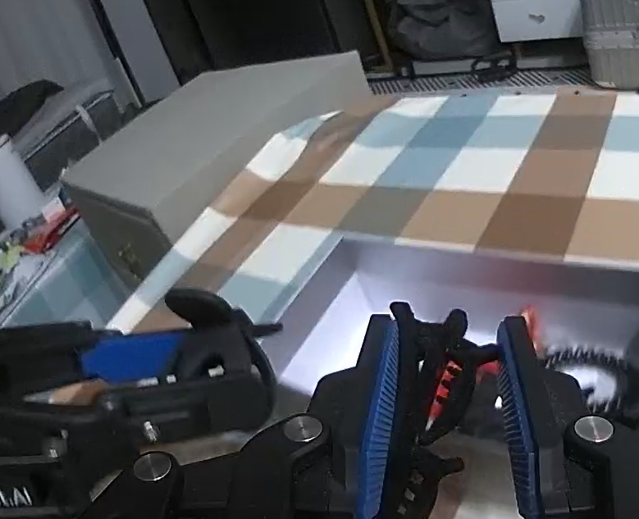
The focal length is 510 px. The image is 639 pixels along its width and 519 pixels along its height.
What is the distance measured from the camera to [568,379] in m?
0.089

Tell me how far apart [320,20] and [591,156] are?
5.860 ft

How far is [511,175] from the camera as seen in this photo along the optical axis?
0.373 meters

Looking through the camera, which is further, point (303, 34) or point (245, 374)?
point (303, 34)

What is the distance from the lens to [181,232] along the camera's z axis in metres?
0.512

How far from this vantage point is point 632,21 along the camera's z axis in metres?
1.018

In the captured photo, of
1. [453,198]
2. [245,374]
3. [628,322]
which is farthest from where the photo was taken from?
[453,198]

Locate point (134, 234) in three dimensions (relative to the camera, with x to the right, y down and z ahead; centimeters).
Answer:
(-22.4, -2.5, 57.8)

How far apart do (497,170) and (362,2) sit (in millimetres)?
1854

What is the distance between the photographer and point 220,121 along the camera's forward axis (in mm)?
617

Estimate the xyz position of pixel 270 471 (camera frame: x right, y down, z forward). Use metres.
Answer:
(-0.009, 0.033, 0.075)

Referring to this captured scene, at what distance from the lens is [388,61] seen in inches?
78.05

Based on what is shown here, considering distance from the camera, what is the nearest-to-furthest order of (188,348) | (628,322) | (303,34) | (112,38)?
(188,348) → (628,322) → (303,34) → (112,38)

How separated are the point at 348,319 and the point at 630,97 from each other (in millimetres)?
340

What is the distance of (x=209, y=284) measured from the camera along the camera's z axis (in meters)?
0.427

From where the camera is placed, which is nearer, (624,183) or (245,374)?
(245,374)

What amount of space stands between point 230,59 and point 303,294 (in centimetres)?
242.5

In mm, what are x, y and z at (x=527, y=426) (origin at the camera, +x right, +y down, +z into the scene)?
(34, 30, 79)

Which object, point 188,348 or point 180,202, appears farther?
point 180,202

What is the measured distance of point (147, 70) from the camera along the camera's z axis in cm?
295.7

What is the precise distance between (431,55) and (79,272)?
150.3 cm

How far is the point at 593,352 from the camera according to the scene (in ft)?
0.725

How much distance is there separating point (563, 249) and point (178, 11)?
268.2 cm
